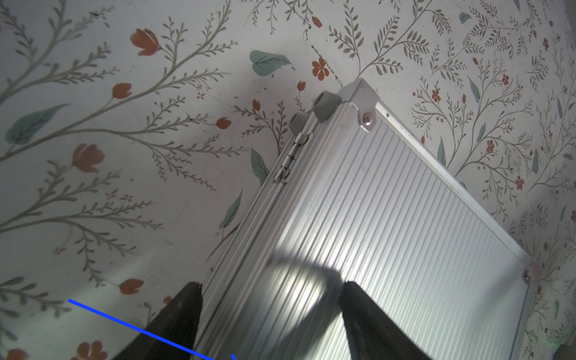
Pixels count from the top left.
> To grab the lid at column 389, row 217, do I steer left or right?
right
